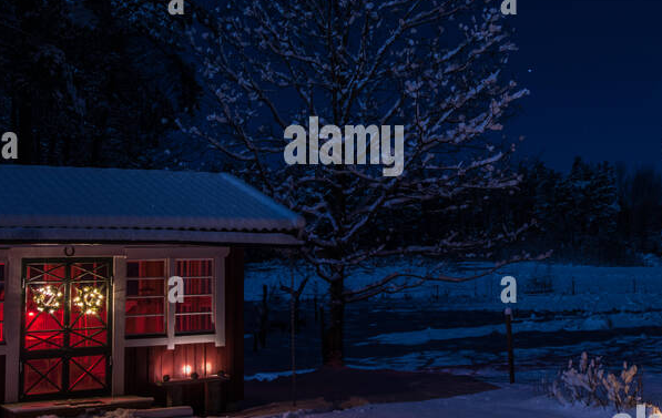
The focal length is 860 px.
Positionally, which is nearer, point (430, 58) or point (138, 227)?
point (138, 227)

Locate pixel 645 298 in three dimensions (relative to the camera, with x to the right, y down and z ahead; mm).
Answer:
(15972, 4548, 43229)

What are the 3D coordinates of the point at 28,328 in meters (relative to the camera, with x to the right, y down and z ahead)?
(-5.00, 1.98, 14.24)

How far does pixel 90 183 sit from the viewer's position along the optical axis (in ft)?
48.9

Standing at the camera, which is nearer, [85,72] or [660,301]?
[85,72]

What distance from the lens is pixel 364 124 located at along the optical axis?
717 inches

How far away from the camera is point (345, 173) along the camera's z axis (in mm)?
17693

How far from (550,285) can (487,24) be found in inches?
1477

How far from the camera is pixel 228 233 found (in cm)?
1402

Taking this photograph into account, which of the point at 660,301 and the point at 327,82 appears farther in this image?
the point at 660,301

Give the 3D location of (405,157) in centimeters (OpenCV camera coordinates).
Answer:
(153, -105, 1758)

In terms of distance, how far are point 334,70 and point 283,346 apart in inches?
522

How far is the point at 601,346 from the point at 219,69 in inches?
558

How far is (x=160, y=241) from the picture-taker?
13.3 m

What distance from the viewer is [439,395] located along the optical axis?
14755 millimetres

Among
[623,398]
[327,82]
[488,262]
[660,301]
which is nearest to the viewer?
[623,398]

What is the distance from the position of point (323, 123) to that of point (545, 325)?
56.2 ft

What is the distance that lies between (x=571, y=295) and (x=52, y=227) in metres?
38.7

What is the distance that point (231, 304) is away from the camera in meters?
14.4

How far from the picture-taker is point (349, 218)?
1770 centimetres

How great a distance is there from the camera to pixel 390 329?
108 feet

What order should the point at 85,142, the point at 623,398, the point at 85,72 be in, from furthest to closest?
the point at 85,142, the point at 85,72, the point at 623,398

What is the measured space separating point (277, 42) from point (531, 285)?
127 feet
